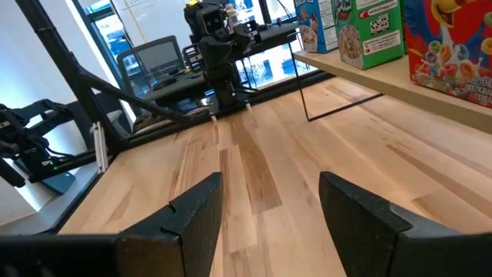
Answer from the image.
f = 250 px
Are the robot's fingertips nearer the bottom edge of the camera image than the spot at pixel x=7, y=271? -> no
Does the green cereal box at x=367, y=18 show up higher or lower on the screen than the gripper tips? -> higher
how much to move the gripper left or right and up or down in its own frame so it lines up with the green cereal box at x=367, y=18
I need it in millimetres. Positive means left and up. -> [-101, 80]
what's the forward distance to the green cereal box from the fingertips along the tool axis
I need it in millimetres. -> 166
